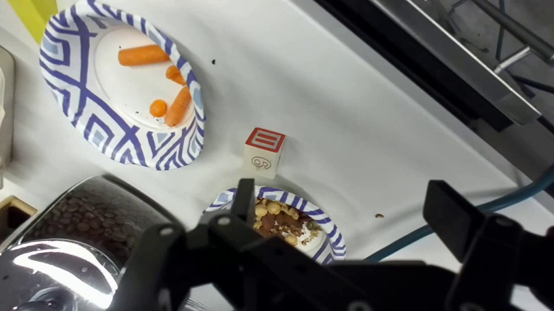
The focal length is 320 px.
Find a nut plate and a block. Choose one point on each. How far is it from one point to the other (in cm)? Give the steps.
Nut plate: pixel (322, 222), depth ≈ 28.6 cm
Block: pixel (263, 154), depth ≈ 26.8 cm
Difference in the image plane ≈ 8.0 cm
Depth difference = 28.6 − 26.8 = 1.8 cm
Distance = √(difference in the image plane² + depth difference²) = √(8.0² + 1.8²) = 8.2 cm
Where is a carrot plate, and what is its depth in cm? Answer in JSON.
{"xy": [125, 93], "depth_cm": 30.6}
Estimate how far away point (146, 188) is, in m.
0.384
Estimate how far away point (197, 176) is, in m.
0.348
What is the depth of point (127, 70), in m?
0.290
